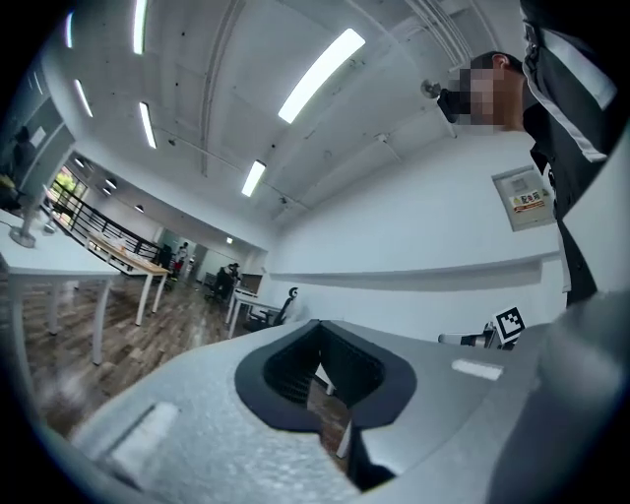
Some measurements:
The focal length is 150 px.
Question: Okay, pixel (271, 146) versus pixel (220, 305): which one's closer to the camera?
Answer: pixel (271, 146)

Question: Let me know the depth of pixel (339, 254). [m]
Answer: 1.99

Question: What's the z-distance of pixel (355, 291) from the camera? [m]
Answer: 1.70

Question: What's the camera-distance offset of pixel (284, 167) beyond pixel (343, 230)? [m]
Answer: 0.62

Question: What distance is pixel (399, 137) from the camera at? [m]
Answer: 1.48

